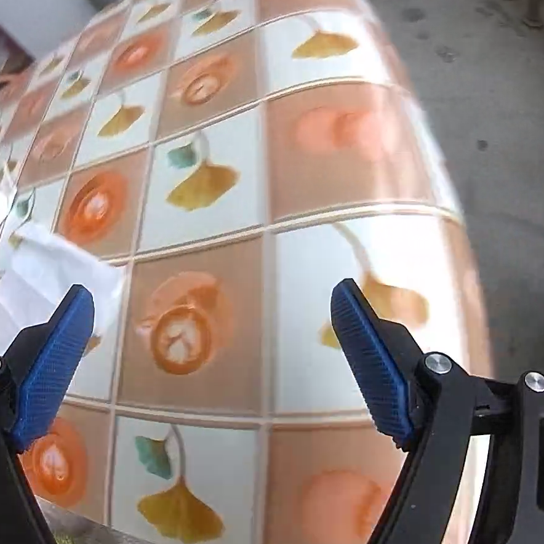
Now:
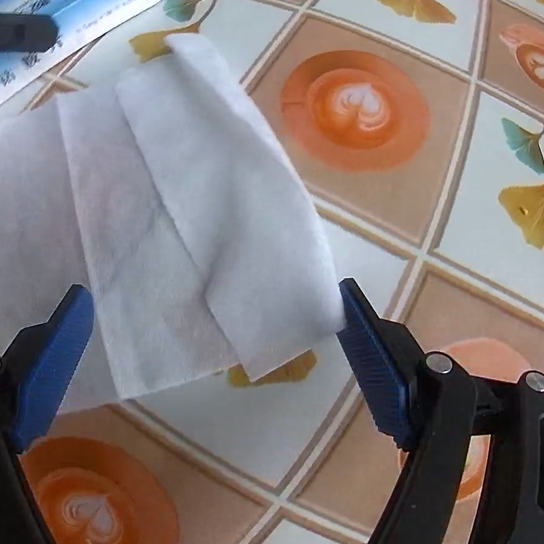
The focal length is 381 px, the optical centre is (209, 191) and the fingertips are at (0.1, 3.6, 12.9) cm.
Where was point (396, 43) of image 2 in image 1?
[110, 157]
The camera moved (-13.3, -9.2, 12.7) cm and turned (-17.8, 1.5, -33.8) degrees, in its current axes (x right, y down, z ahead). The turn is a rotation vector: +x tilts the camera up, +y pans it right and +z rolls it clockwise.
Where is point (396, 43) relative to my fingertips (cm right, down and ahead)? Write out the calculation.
Same point in image 1: (110, 157)
Lens distortion: too large to triangulate
Depth ≈ 17.0 cm
Right of the camera ≈ 9.8 cm
Down from the camera ≈ -7.7 cm
From the fingertips = (right, down, depth) - fingertips = (9.8, -7.7, 17.0) - (0.1, 3.6, 12.9) = (9.7, -11.3, 4.1) cm
If I closed now, would that point be between the fingertips? no
